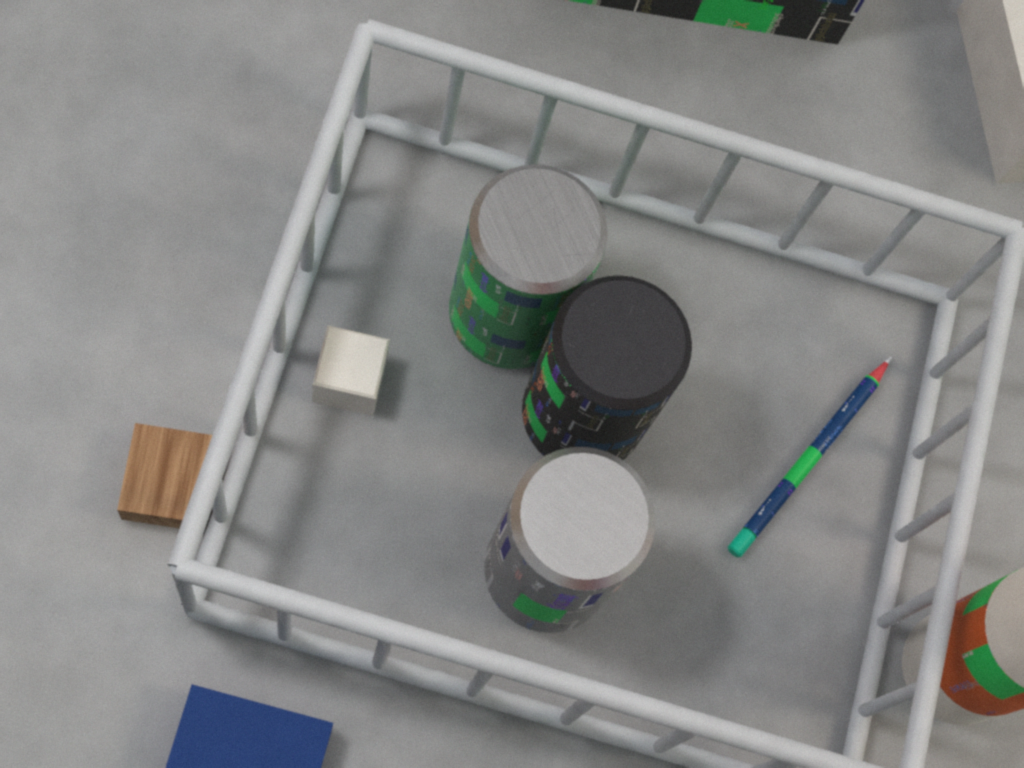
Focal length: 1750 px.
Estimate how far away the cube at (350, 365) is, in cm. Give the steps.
Physical span: about 4.1 cm
Edge pixels: (341, 408), (358, 332)
Span in the image = sqrt((358 - 341)^2 + (408 - 332)^2) = 78 px
Distance from the camera = focal length * physical span / span in the image = 1750 * 4.1 / 78 = 92.0 cm
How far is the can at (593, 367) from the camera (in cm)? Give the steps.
Physical span: about 6.4 cm
Edge pixels: (543, 346), (668, 399)
Span in the image = sqrt((668 - 543)^2 + (399 - 346)^2) = 136 px
Distance from the camera = focal length * physical span / span in the image = 1750 * 6.4 / 136 = 82.4 cm
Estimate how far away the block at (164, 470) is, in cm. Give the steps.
Physical span: about 4.8 cm
Edge pixels: (153, 524), (173, 429)
Span in the image = sqrt((173 - 153)^2 + (524 - 429)^2) = 97 px
Distance from the camera = focal length * physical span / span in the image = 1750 * 4.8 / 97 = 86.6 cm
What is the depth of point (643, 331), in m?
0.810
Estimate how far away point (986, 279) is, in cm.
97.5
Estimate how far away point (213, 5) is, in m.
0.969
